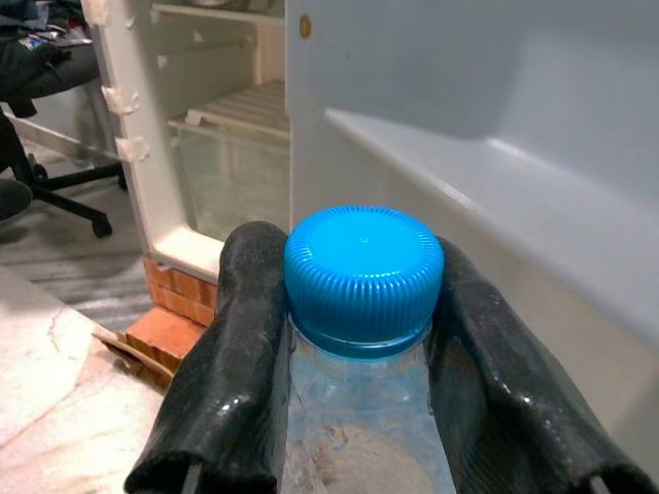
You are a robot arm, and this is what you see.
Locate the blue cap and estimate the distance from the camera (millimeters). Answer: (362, 263), 69 mm
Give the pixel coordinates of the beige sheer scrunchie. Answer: No beige sheer scrunchie in view, so I can't say.
